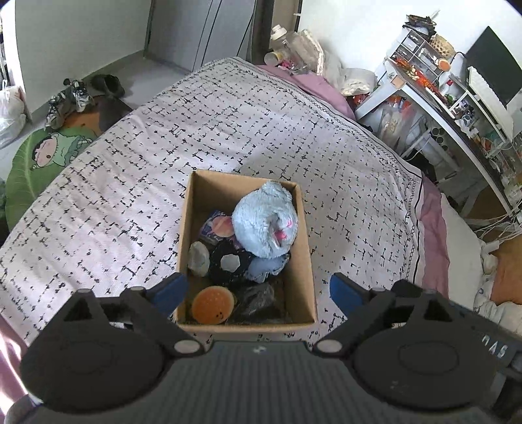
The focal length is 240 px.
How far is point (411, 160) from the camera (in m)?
1.023
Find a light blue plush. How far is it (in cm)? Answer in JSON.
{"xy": [261, 228], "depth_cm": 28.9}
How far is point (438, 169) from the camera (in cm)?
102.9
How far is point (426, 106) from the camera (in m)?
0.566
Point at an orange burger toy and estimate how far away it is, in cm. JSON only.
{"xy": [212, 305], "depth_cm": 28.4}
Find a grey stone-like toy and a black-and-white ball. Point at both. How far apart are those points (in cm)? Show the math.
Grey stone-like toy: pixel (198, 259), depth ≈ 30.8 cm
Black-and-white ball: pixel (228, 264), depth ≈ 31.5 cm
Offset in the image plane ≈ 4.0 cm
Depth offset = 31.5 − 30.8 = 0.7 cm
Distance = √(offset in the image plane² + depth offset²) = √(4.0² + 0.7²) = 4.1 cm
